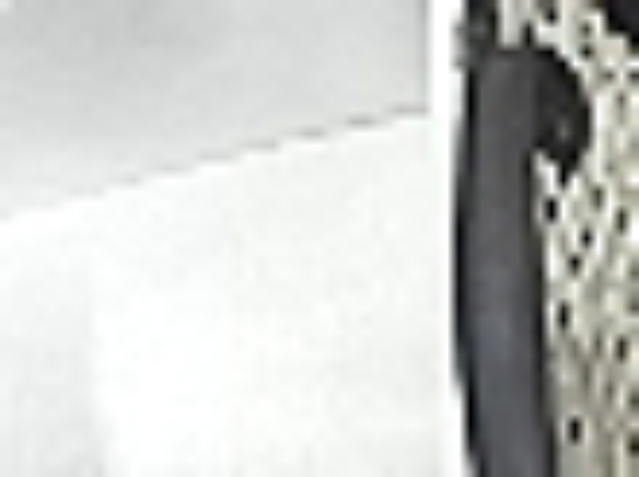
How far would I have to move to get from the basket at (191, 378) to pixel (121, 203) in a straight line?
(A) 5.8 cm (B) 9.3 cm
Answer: B
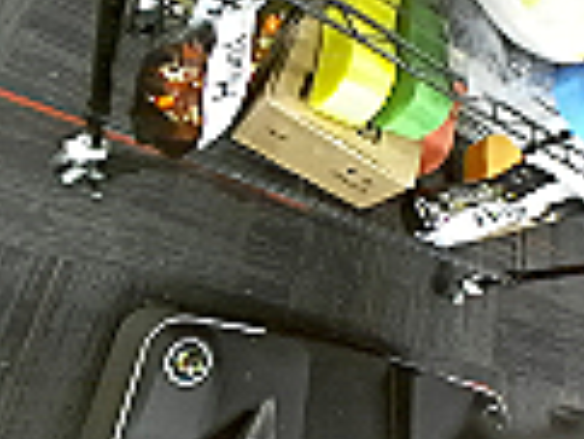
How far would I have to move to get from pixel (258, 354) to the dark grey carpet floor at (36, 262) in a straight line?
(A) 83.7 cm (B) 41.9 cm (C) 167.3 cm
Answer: B
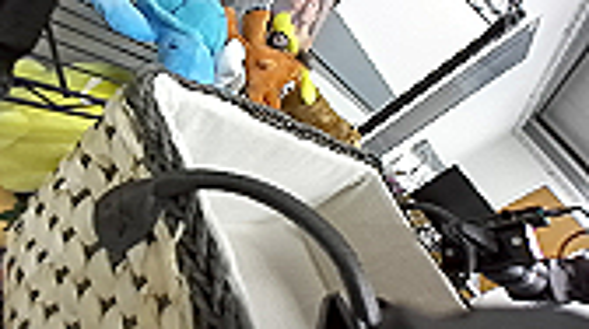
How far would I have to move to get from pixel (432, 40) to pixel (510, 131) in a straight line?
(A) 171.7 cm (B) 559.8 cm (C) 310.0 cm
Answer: C
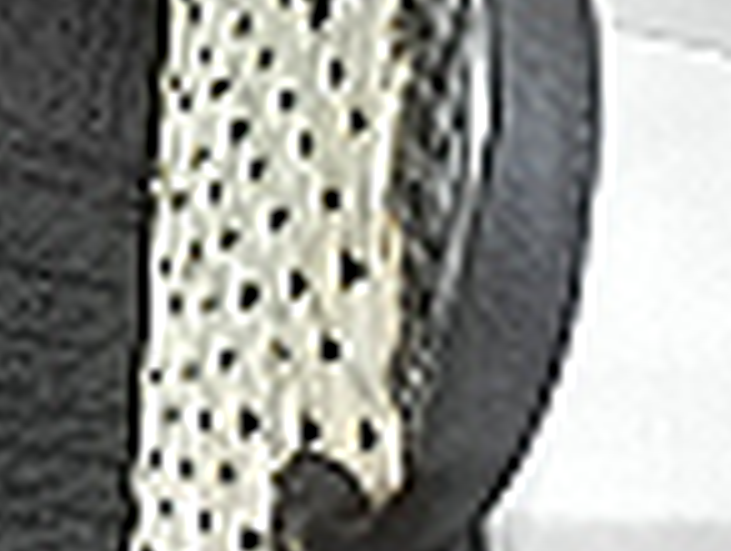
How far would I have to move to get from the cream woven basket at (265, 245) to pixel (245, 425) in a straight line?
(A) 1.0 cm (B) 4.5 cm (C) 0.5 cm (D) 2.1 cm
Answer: B
